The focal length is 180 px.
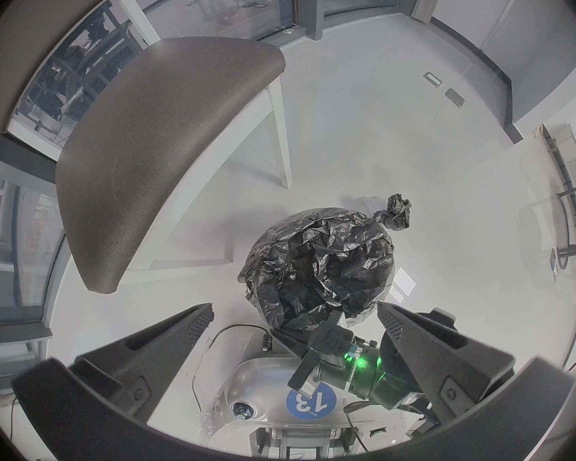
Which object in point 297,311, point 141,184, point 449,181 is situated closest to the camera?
point 141,184

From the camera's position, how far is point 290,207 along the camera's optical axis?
0.578 meters

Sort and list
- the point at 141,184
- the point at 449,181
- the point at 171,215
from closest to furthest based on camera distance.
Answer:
the point at 141,184 < the point at 171,215 < the point at 449,181

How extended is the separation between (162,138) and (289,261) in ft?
0.824

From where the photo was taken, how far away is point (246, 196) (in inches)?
23.30

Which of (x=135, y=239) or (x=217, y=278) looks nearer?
(x=135, y=239)

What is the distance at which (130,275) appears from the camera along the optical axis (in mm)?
189

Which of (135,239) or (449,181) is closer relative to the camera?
(135,239)

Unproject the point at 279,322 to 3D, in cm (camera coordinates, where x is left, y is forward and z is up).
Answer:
(1.2, 23.9, -13.2)

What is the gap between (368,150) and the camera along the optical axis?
589 millimetres

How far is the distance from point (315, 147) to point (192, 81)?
519 mm

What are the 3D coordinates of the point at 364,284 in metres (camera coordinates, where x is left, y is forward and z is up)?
(-0.146, 0.317, -0.104)

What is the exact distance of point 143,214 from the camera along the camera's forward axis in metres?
0.141

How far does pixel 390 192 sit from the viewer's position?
56.6cm

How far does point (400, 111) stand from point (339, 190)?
0.514 metres

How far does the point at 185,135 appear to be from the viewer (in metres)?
0.140

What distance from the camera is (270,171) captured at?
1.962 feet

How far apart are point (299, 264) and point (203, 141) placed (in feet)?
0.849

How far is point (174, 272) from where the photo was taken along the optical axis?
0.289 m

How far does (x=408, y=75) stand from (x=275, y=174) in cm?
96.3

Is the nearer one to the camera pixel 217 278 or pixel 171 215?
pixel 171 215

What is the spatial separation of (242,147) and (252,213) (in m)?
0.267

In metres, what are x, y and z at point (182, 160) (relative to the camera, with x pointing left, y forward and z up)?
(0.101, 0.146, 0.065)
